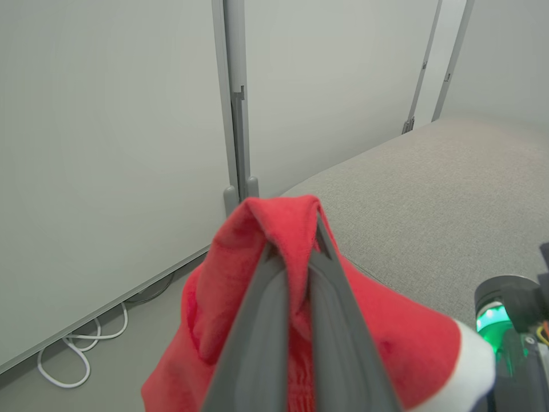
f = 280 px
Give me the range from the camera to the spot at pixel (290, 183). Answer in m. 0.982 m
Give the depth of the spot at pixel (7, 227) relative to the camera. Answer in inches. 19.4 in
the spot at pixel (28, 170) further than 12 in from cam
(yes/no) yes
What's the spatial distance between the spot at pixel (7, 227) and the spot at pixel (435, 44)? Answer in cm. 155.3 cm
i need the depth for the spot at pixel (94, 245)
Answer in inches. 24.0 in
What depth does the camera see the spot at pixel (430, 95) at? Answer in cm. 127.5 cm
